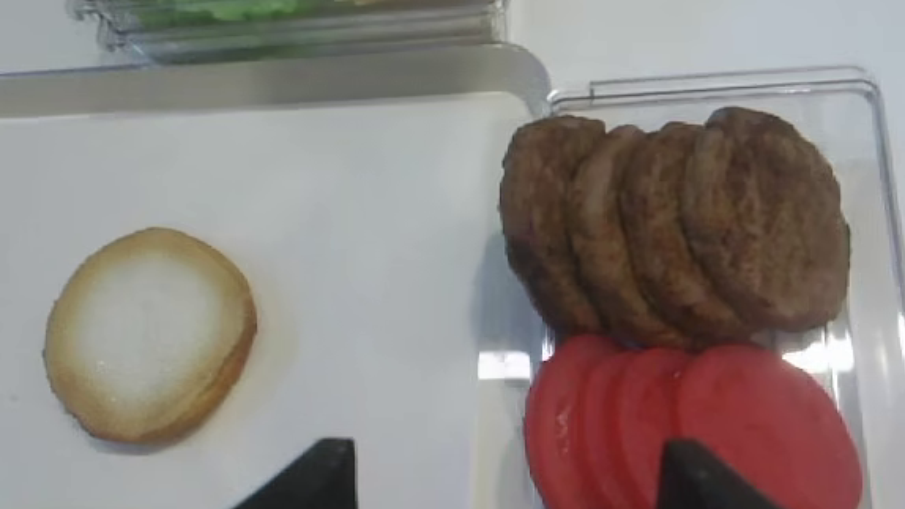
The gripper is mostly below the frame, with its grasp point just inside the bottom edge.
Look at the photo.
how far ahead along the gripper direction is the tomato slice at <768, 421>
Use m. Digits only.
0.155
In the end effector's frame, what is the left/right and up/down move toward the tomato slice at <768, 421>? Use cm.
right: 10.0, down: 6.8
